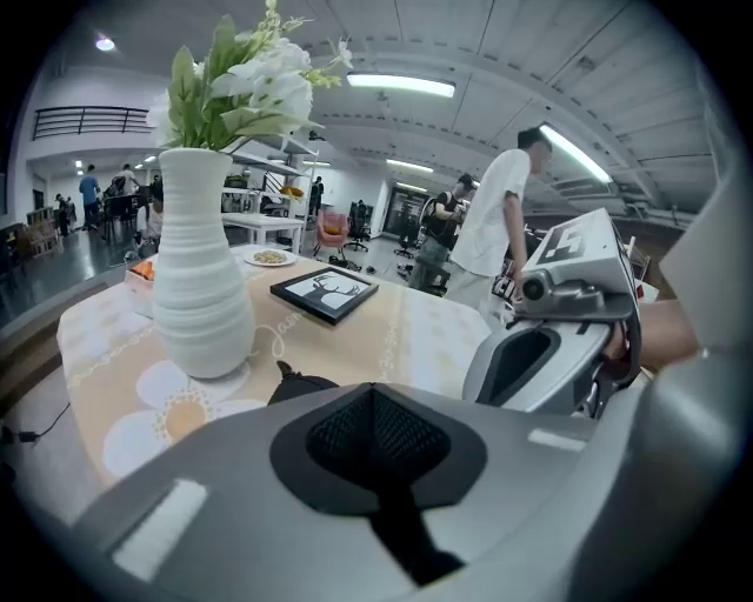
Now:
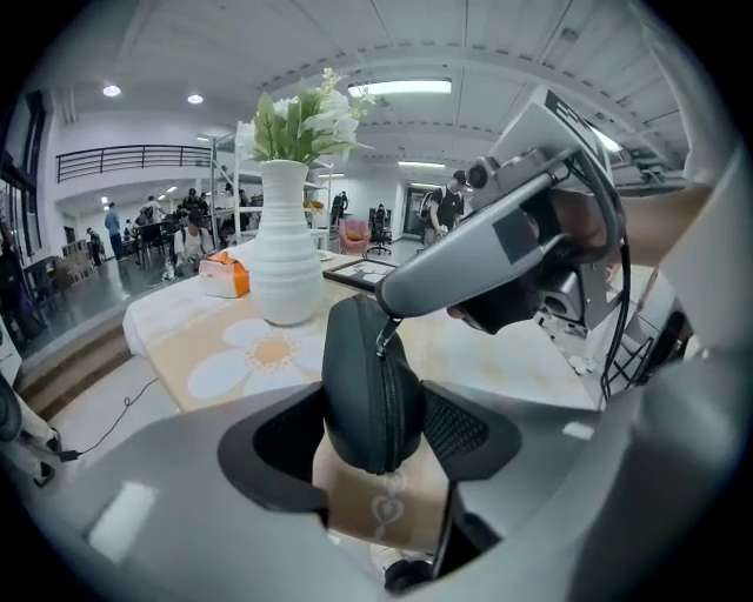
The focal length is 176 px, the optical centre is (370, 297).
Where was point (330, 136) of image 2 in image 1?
[248, 106]
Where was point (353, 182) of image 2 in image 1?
[338, 174]
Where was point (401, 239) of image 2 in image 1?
[380, 237]
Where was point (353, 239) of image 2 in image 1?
[330, 232]
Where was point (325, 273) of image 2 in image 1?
[274, 291]
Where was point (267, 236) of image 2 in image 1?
[167, 270]
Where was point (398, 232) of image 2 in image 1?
[377, 229]
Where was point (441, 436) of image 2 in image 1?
on the gripper
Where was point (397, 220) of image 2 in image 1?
[377, 217]
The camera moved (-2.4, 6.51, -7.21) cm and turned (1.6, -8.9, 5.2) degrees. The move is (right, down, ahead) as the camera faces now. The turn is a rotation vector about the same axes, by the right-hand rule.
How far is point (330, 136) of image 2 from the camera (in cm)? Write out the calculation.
Same point in image 1: (248, 106)
Lens distortion: too large to triangulate
Estimated depth: about 13.9 cm
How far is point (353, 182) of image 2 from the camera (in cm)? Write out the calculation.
Same point in image 1: (338, 174)
Lens distortion: too large to triangulate
Estimated depth: about 469.7 cm
